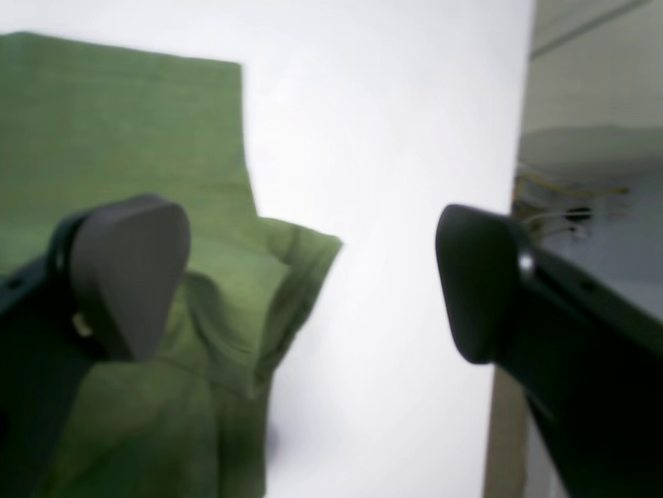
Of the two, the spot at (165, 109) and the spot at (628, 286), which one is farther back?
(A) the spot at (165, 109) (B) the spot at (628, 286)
B

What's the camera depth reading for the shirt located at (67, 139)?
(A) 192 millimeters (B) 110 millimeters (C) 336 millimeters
A

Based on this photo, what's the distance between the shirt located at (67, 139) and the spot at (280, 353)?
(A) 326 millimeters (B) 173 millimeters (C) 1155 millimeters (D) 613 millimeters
B

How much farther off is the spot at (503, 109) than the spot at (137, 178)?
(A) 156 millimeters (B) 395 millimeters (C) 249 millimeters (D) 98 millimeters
A

